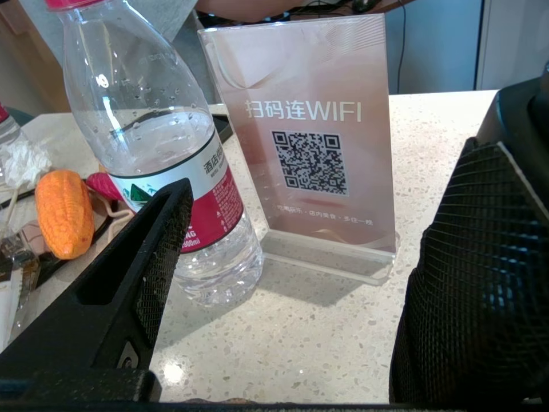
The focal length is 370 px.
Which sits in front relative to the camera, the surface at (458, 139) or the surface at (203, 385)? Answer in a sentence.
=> Between the surface at (458, 139) and the surface at (203, 385), the one that comes first in depth is the surface at (203, 385).
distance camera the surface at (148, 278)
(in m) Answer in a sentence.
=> Relative to the camera, the surface at (148, 278) sits at a depth of 0.09 m.
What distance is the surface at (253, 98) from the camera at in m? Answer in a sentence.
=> The distance between the lens and the surface at (253, 98) is 0.22 m.
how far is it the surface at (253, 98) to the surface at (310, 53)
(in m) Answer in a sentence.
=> Between the surface at (253, 98) and the surface at (310, 53), the distance is 0.05 m.
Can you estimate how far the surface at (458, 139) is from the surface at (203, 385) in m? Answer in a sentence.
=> The Euclidean distance from the surface at (203, 385) to the surface at (458, 139) measures 0.29 m.
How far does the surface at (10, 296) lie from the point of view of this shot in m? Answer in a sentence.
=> The range from the camera to the surface at (10, 296) is 0.28 m.
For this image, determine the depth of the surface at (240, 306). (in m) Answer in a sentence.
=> The surface at (240, 306) is at a depth of 0.26 m.
